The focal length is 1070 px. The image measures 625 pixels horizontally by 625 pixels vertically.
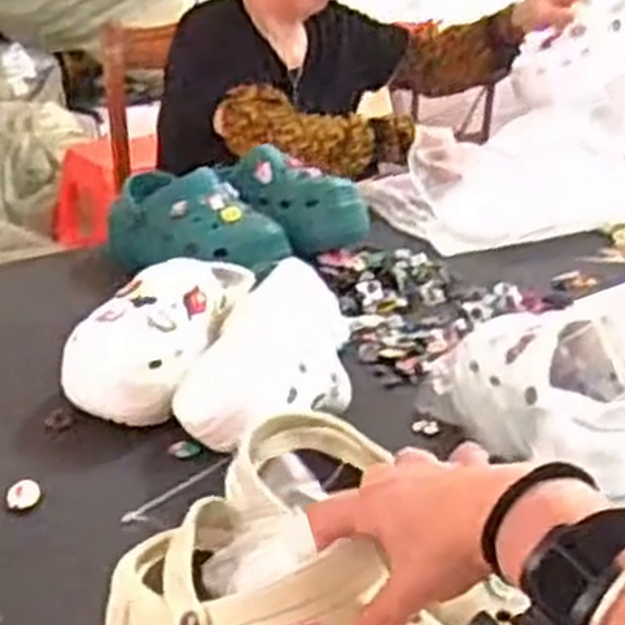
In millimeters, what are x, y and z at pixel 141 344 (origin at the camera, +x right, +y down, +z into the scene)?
(-145, 27, 902)

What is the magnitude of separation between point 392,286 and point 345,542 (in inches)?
26.76

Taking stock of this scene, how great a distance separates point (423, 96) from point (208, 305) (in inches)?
39.24

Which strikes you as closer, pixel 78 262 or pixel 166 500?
pixel 166 500

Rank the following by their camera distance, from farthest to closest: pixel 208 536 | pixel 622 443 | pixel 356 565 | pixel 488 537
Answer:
1. pixel 622 443
2. pixel 208 536
3. pixel 356 565
4. pixel 488 537

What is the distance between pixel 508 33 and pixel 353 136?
37.8 centimetres

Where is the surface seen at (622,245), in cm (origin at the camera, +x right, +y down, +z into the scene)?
(40.5, -8.7, 141.6)

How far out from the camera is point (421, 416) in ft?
3.200

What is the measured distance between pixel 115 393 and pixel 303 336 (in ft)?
0.546

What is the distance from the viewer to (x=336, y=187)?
4.040 ft

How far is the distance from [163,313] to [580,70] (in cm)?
89.7

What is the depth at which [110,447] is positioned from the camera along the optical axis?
0.874 metres

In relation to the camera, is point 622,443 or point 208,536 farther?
point 622,443

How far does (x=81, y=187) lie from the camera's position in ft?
9.379

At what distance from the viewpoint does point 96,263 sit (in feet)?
4.207

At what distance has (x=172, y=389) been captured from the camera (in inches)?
35.00

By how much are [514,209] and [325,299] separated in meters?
0.639

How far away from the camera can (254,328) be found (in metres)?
0.931

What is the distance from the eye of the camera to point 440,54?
1796 millimetres

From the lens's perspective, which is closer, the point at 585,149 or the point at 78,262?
the point at 78,262

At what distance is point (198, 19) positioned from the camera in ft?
5.450

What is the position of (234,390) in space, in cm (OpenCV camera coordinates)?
(-6.2, 6.2, 84.3)

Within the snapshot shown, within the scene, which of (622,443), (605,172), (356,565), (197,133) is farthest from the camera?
(197,133)
